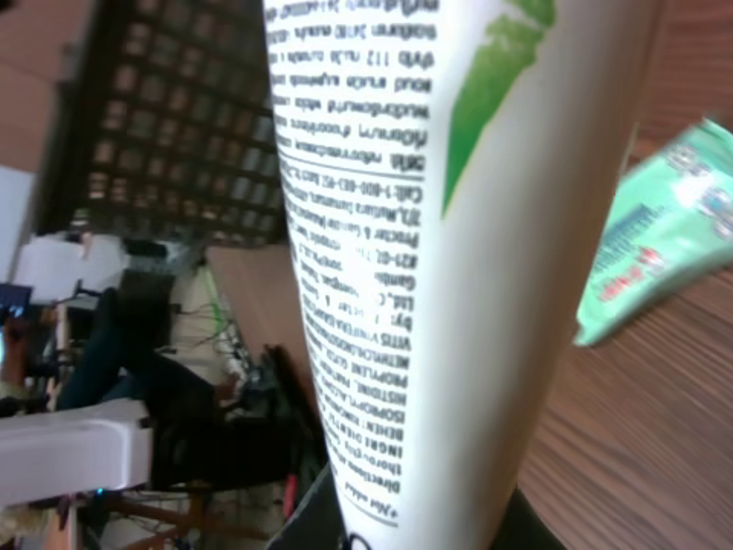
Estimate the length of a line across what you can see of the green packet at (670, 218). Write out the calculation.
Physical size ≈ 6.7 cm
Endpoints: (643, 163), (699, 275)
Apparent size = √((699 − 643)² + (275 − 163)²) = 125 px
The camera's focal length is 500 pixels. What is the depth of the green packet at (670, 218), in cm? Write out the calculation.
Distance = focal length × physical size ÷ apparent size = 500 × 6.7 ÷ 125 = 26.8 cm
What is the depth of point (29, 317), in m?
2.141
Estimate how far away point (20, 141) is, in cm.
72.5
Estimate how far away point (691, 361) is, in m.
0.262
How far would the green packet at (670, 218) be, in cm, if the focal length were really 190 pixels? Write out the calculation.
Distance = focal length × physical size ÷ apparent size = 190 × 6.7 ÷ 125 = 10.2 cm
